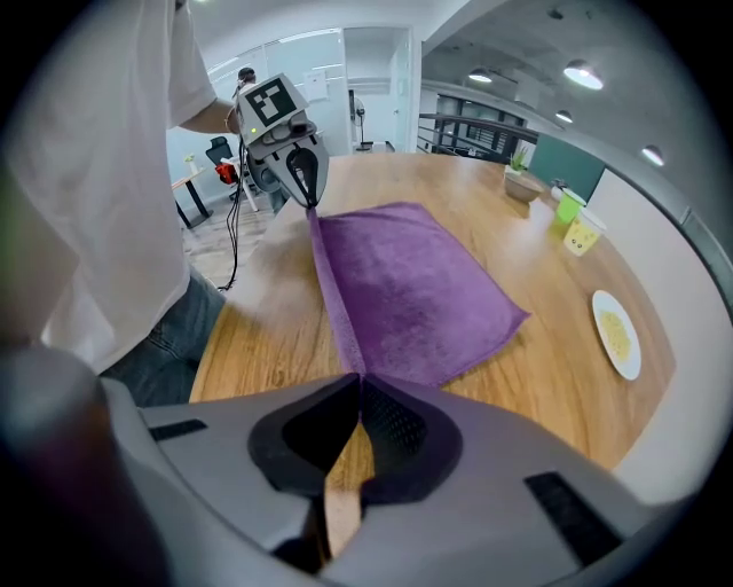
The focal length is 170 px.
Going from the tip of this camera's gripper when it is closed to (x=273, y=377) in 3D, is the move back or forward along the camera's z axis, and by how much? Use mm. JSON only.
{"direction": "forward", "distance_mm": 36}

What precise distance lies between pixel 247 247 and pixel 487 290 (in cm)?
193.2

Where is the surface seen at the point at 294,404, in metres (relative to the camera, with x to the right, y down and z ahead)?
(-0.030, 0.049, 0.063)

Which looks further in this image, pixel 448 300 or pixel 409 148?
pixel 409 148

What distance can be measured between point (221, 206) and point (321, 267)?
363.9 centimetres

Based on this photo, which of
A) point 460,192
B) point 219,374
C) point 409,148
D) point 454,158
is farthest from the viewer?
point 409,148

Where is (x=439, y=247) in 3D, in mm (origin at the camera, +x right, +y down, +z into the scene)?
(107, -61, 233)

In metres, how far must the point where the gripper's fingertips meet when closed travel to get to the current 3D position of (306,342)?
0.077

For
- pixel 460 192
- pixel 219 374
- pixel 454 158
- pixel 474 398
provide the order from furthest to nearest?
1. pixel 454 158
2. pixel 460 192
3. pixel 219 374
4. pixel 474 398

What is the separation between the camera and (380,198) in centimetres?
33.6

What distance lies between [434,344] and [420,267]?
9.9cm

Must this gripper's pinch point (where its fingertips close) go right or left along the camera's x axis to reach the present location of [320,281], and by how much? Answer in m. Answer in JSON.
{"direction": "left", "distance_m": 0.045}

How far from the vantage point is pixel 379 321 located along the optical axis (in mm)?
170

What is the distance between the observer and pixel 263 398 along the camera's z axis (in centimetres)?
6.4

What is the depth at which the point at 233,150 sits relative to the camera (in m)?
1.829

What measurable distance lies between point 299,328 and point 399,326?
10.3 cm

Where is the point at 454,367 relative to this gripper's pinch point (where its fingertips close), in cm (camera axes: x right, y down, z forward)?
(8.8, 1.7, 3.1)

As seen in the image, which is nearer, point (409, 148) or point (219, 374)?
point (219, 374)

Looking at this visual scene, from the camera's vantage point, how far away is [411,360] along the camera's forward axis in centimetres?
14.6

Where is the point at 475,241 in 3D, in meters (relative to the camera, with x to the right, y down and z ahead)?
(0.176, -0.076, 0.239)

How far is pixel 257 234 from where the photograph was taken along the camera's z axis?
5.348 feet

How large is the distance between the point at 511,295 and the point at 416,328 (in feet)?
0.448

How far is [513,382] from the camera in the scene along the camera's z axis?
12.0cm

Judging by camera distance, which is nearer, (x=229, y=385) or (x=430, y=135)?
(x=229, y=385)

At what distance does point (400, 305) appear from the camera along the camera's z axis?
180mm

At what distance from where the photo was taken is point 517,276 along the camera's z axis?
0.192 meters

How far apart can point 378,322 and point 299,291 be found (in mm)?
103
